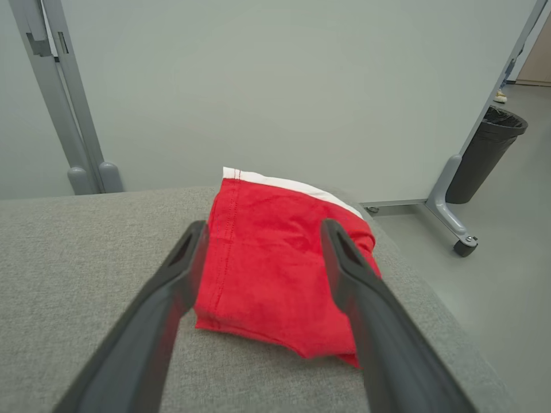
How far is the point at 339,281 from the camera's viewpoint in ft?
0.28

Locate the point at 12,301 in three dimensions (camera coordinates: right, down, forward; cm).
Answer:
(-19.7, 7.2, 19.3)

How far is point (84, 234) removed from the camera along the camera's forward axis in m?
0.26

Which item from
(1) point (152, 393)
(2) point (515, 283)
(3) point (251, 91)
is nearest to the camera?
(1) point (152, 393)

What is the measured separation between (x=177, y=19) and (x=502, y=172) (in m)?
1.38

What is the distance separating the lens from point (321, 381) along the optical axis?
18.5cm

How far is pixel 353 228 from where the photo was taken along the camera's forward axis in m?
0.26

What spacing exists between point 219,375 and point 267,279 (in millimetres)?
67

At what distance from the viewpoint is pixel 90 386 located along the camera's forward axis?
0.05 m

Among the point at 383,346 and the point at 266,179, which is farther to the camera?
the point at 266,179

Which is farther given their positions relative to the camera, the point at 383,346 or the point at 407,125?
the point at 407,125

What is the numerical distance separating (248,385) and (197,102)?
51.4 cm

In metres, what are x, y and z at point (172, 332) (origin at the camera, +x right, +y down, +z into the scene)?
(-0.026, 0.032, 0.070)

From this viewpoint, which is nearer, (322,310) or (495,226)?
(322,310)

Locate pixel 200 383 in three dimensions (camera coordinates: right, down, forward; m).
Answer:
(-0.046, 0.110, 0.172)

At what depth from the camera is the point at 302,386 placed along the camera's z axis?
7.11 inches

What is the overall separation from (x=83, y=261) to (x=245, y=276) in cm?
14.8

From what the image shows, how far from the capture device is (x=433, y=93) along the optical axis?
0.66m

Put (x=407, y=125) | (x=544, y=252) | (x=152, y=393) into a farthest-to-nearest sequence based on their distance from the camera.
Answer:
(x=544, y=252), (x=407, y=125), (x=152, y=393)

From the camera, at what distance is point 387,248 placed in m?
0.29

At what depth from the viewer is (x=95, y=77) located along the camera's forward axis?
1.596ft

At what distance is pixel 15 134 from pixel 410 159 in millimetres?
889

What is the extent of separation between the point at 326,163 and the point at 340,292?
65.1 centimetres
